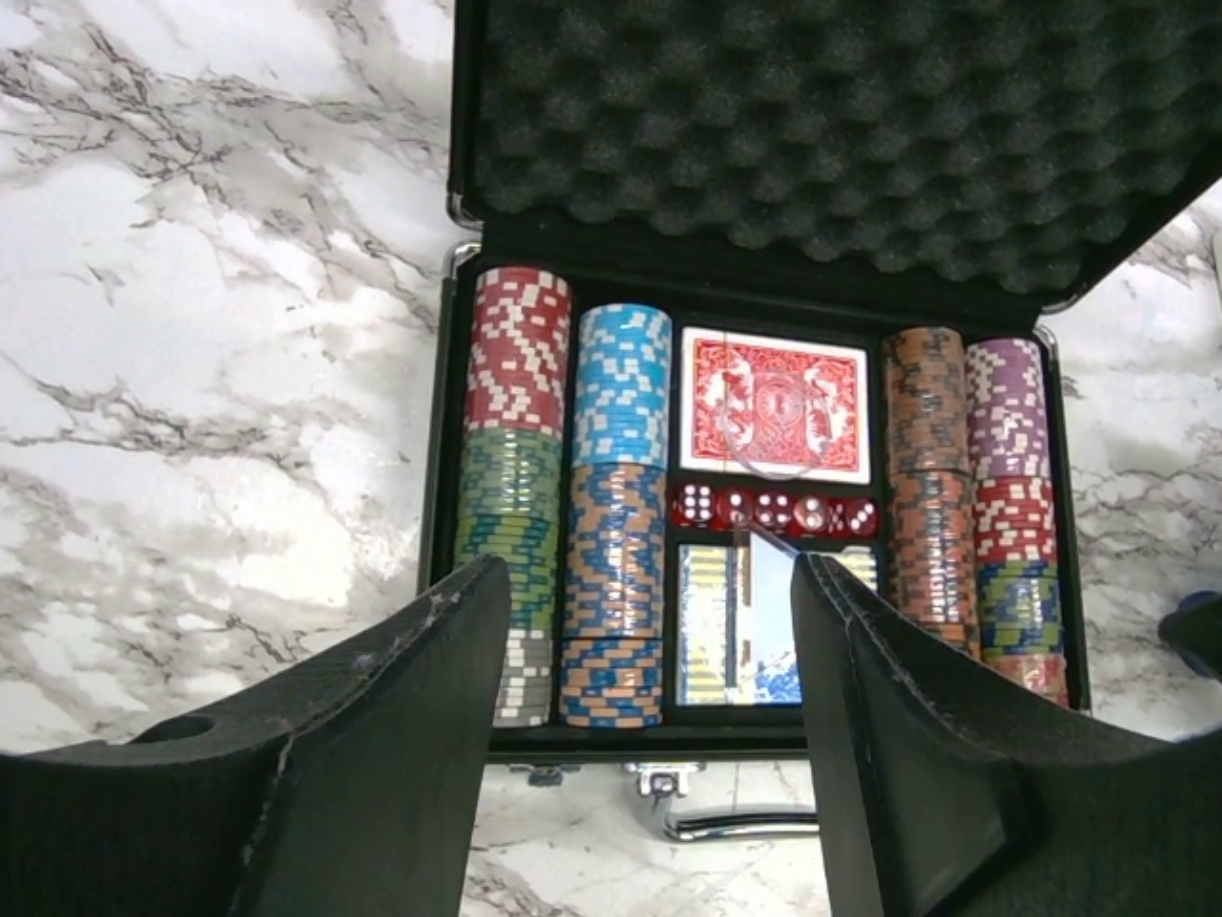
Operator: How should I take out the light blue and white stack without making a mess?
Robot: Grip the stack firmly at both ends and lift it slowly so the chips stay together.
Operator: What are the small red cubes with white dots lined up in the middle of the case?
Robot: Dice
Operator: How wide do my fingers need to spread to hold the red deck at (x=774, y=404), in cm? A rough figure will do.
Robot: 9 centimeters.
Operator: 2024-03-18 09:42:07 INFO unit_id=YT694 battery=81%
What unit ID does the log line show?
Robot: YT694
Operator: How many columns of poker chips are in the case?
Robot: There are four columns of poker chips.
